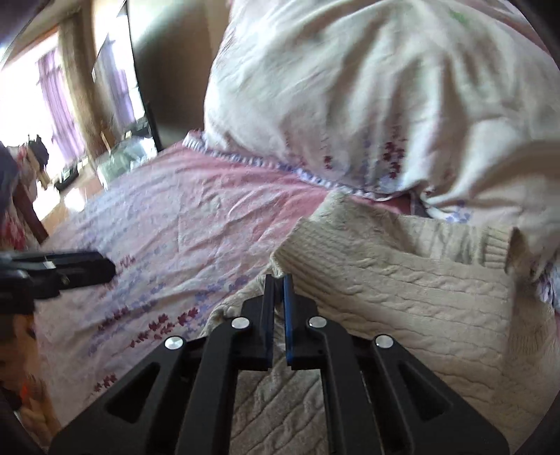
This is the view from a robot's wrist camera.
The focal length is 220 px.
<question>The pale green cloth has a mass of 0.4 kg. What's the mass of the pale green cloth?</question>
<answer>The pale green cloth has a mass of 0.4 kg.</answer>
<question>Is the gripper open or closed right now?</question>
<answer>Nearly closed, tips together</answer>
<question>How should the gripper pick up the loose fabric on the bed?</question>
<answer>Pinch a raised fold gently and lift slowly so the cloth doesn't slip or snag.</answer>
<question>Do you think the pink floral bed sheet at pixel (196, 217) or point (224, 288) is closer to the camera?</question>
<answer>Point (224, 288)</answer>
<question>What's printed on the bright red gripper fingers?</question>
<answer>The fingers are black, not red.</answer>
<question>Which is at less depth: point (355, 155) or point (277, 365)?</question>
<answer>Point (277, 365)</answer>
<question>How distant is the pink floral bed sheet at pixel (196, 217) from point (355, 155)?</question>
<answer>18.1 centimetres</answer>
